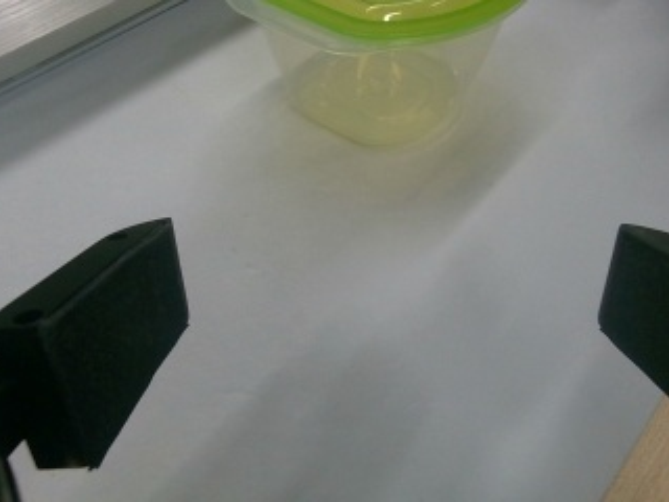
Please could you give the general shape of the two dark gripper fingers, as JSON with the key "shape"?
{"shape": "blocky and angular"}
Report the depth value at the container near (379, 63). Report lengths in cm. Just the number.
21.0
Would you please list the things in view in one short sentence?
A clear plastic container with a green lid sits on a white surface, with two dark gripper fingers at the sides, a silver metallic edge at the top left and a bit of light wood at the bottom right.
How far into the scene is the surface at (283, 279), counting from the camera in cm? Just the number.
15.4
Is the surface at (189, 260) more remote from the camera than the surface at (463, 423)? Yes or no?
yes
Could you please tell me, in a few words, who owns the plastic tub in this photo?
The photo can't show that.
